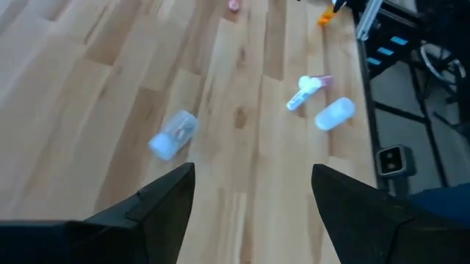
width of the white bottle at <333, 116> (mm)?
=> 34
teleop here, will the white cap at <162, 144> fit between the pads at 60 mm open? Answer yes or no.
=> Yes
Which is farther out, the white bottle at <333, 116> or the white cap at <162, 144>?
=> white bottle
